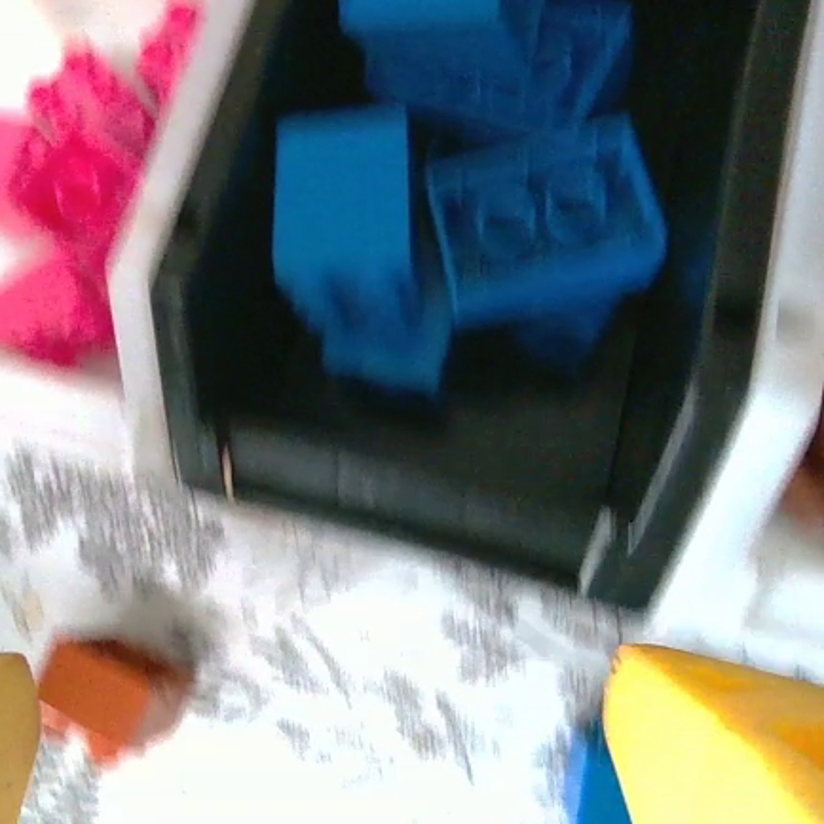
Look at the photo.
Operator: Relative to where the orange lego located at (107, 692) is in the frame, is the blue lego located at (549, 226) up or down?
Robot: Up
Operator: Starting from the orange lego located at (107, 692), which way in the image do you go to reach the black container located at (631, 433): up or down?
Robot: Up
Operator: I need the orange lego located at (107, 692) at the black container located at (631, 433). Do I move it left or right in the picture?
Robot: Right
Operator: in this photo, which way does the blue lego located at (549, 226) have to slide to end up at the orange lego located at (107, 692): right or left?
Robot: Left
